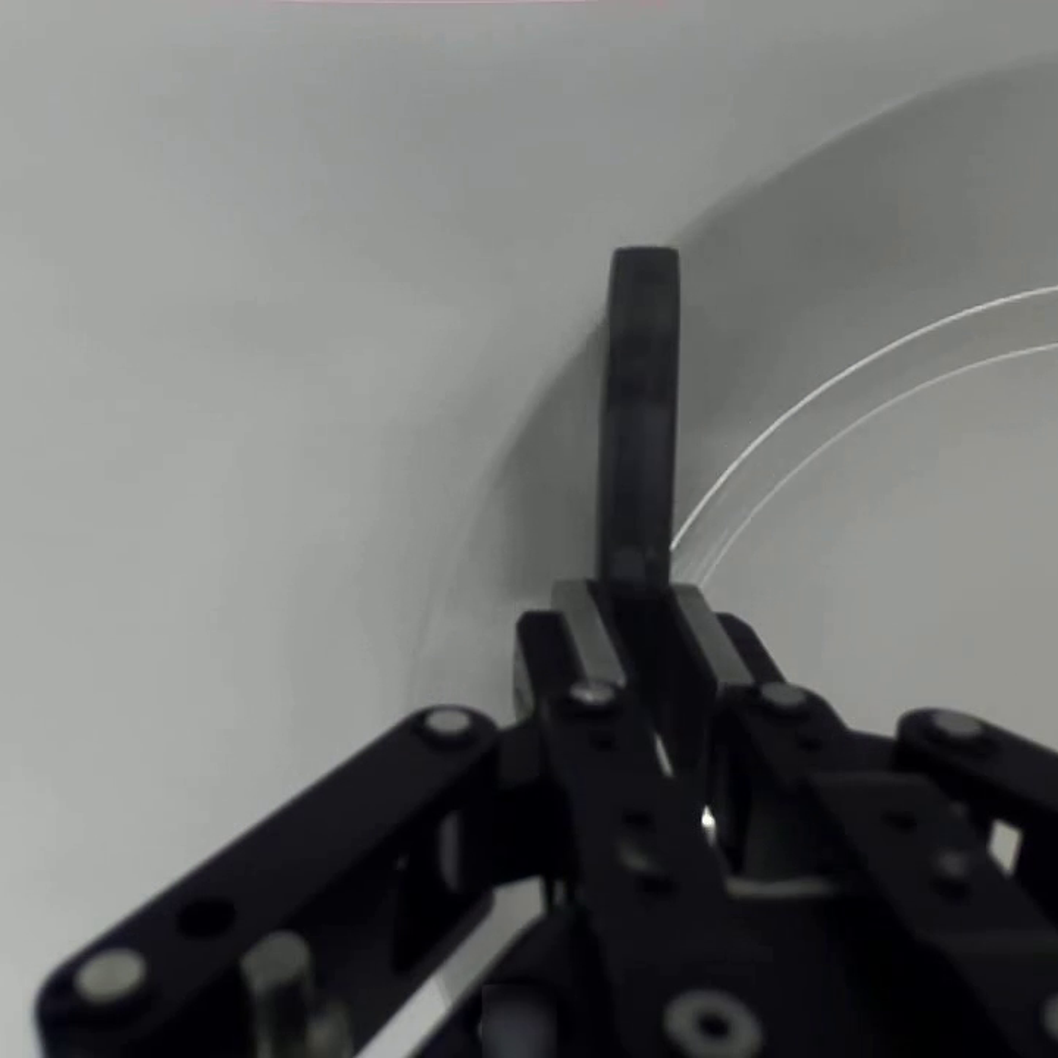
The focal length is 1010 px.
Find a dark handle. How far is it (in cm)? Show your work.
Pixel: (641, 398)
Edge pixels: (631, 597), (644, 247)
Apparent size = √((644 − 631)² + (597 − 247)²) = 350 px
Real size ≈ 5.6 cm
Distance from the camera = focal length × real size ÷ apparent size = 1010 × 5.6 ÷ 350 = 16.2 cm
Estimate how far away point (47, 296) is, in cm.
19.5
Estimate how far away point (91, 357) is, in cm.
19.7
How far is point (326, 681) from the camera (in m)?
0.208
